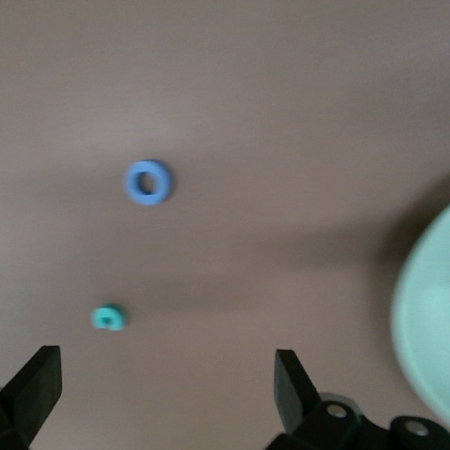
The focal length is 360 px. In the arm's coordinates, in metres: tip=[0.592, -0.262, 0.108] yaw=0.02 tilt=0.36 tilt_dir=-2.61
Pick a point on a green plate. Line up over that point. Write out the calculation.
Green plate: pixel (439, 319)
Going straight down, the gripper lands at: (225, 274)
Gap right in the image ≈ 0.138 m
Gap up in the image ≈ -0.013 m
Image right, in the arm's axes = (cos(yaw), sin(yaw)) = (cos(0.02), sin(0.02)) = (1.000, 0.020)
Image up, in the arm's axes = (-sin(yaw), cos(yaw)) = (-0.020, 1.000)
Move = gap right * image right + gap up * image up = 0.138 * (1.000, 0.020) + (-0.013) * (-0.020, 1.000) = (0.138, -0.010) m
Target = tip + move = (0.592, -0.262) + (0.138, -0.010) = (0.730, -0.272) m
Distance to move = sqrt(0.138^2 + (-0.010)^2) = 0.138 m
Lined up before the move (within 0.02 m)? 0.138 >= 0.02, so no
